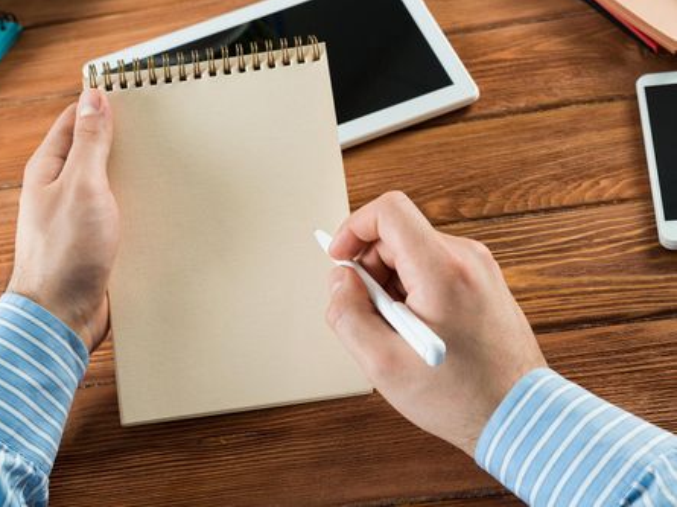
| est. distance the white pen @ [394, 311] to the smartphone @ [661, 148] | 26cm |
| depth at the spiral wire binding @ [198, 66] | 84cm |
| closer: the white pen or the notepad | the white pen |
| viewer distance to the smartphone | 85cm |
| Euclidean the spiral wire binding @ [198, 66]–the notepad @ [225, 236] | 12cm |
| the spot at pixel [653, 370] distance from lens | 79cm |
